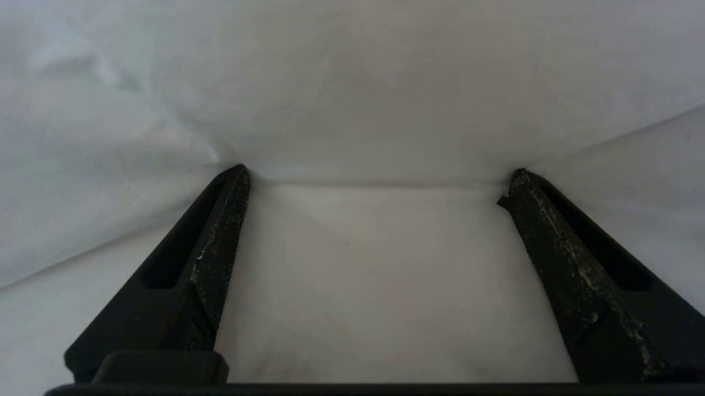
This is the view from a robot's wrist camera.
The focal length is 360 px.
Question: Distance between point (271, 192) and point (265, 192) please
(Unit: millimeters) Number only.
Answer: 2

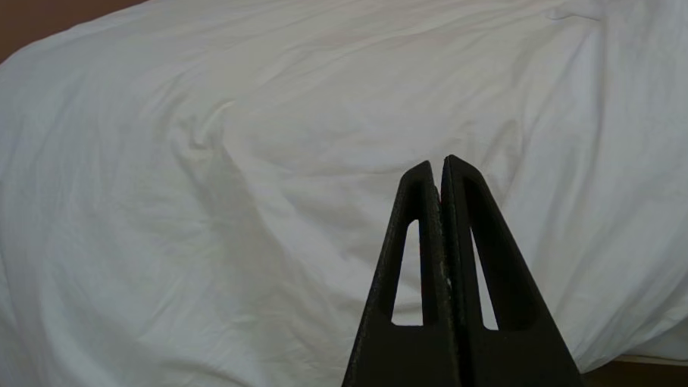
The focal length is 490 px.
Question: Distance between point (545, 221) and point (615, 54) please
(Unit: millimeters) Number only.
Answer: 190

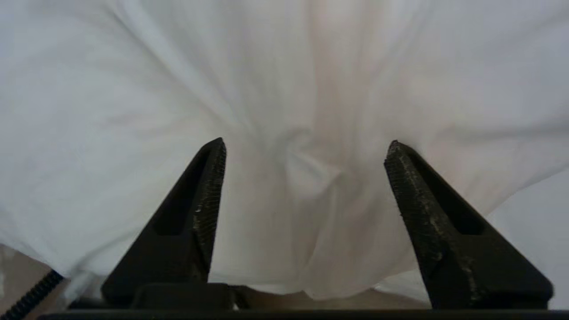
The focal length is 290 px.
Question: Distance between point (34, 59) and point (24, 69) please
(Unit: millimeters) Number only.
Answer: 10

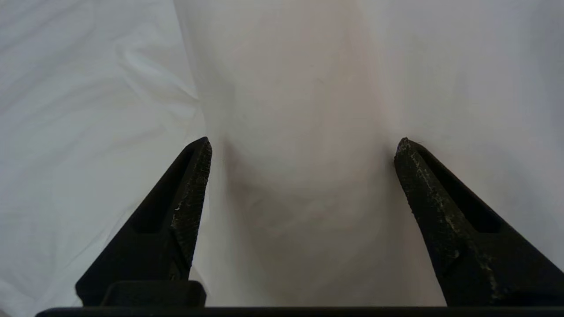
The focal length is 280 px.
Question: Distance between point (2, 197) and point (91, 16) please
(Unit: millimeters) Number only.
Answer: 221

